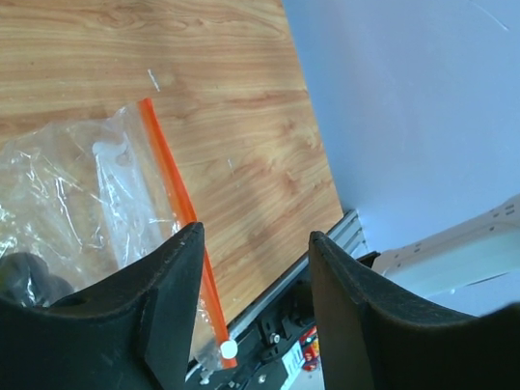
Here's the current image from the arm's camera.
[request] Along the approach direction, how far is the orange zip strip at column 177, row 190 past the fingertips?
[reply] Approximately 117 mm.
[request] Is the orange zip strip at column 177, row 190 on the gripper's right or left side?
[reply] Left.
